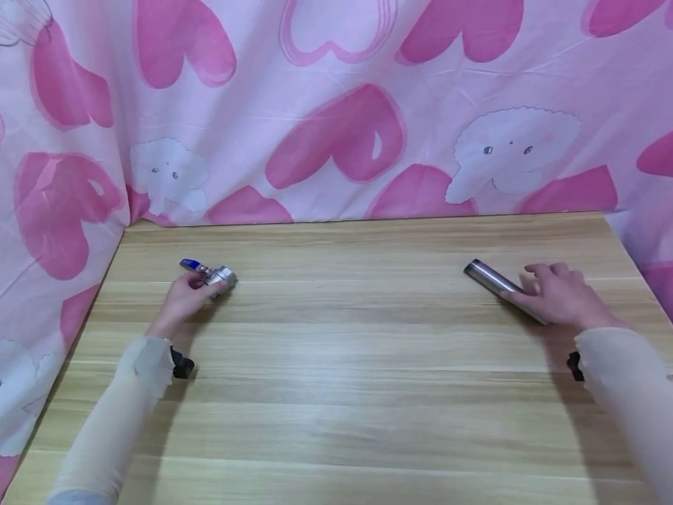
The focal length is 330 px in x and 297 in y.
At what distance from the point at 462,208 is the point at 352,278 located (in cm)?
27.0

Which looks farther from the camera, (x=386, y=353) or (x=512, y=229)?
(x=512, y=229)

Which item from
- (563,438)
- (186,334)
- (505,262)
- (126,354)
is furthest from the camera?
(505,262)

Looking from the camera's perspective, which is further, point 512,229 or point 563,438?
point 512,229

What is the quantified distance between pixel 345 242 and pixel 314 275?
104 mm

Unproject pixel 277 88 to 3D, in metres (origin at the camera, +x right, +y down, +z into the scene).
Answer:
(-0.085, -0.259, 0.458)

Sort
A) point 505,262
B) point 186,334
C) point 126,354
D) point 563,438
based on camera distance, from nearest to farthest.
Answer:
1. point 126,354
2. point 563,438
3. point 186,334
4. point 505,262

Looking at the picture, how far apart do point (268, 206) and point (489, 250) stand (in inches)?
16.87

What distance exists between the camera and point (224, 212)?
0.65 metres

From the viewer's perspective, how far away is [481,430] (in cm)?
48.0

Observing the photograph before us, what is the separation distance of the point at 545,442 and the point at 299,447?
1.085 feet

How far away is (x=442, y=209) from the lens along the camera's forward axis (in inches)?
26.58

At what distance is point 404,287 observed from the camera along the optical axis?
0.60 m

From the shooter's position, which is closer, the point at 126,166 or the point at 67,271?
the point at 67,271

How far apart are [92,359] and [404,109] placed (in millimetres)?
689

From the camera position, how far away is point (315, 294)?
597 mm

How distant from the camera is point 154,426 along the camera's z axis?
18.32 inches

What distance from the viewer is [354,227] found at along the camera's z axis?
703 millimetres

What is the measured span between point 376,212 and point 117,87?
0.50m

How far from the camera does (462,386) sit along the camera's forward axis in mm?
519

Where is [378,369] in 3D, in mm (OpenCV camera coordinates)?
(65, 205, 528)

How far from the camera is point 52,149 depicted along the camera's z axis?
1.432 ft

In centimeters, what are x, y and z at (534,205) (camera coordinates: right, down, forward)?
(37.9, -10.1, 68.9)
